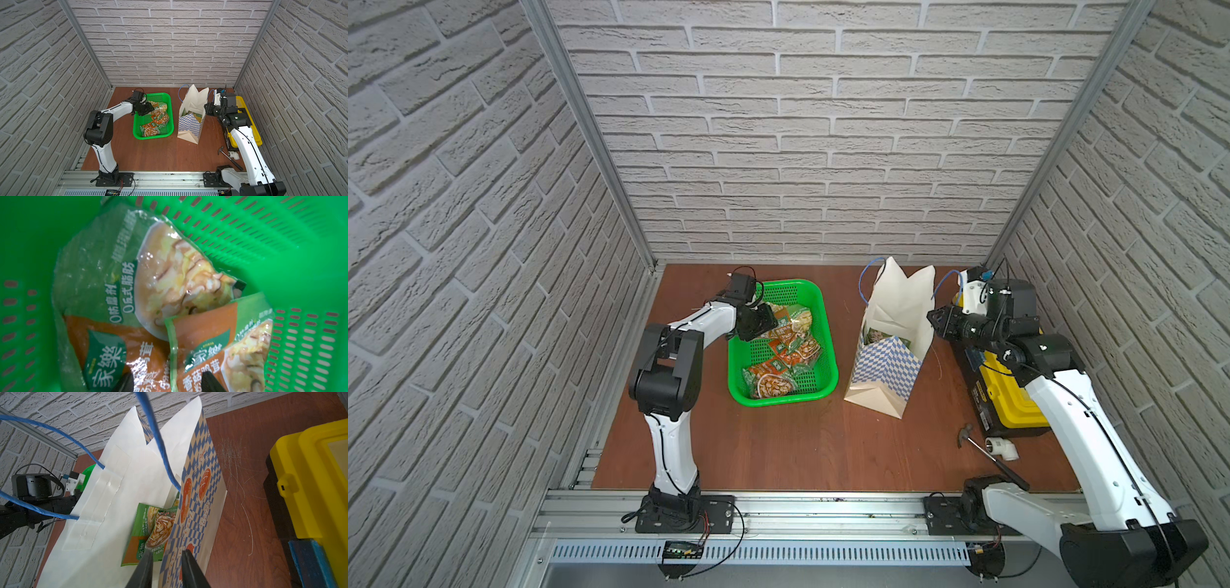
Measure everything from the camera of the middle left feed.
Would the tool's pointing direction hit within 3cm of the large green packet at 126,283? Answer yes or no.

No

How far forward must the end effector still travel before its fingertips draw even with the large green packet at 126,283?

0.9cm

